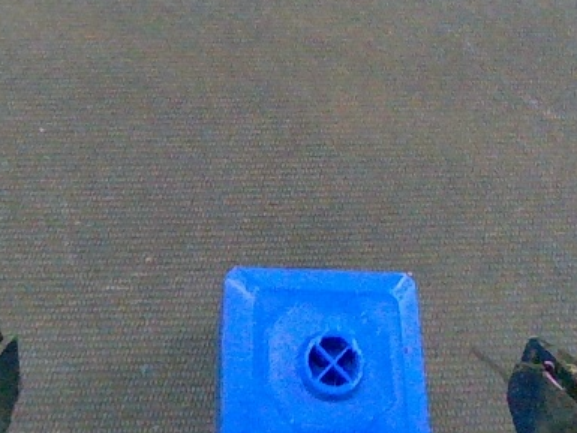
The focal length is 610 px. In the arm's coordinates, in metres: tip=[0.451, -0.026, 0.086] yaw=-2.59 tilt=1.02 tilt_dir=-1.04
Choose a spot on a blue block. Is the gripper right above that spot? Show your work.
Blue block: pixel (325, 375)
Going straight down, the gripper lands at: (258, 373)
Offset right in the image ~ 0.013 m
Offset up in the image ~ -0.001 m
Image right, in the arm's axes = (cos(yaw), sin(yaw)) = (cos(-2.59), sin(-2.59)) = (-0.852, -0.524)
Image up, in the arm's axes = (-sin(yaw), cos(yaw)) = (0.524, -0.852)
Move = offset right * image right + offset up * image up = 0.013 * (-0.852, -0.524) + (-0.001) * (0.524, -0.852) = (-0.012, -0.006) m
New position = tip + move = (0.451, -0.026) + (-0.012, -0.006) = (0.439, -0.032) m
Distance to move = sqrt((-0.012)**2 + (-0.006)**2) = 0.013 m
Lined up (within 0.02 m)? 0.013 < 0.02, so yes
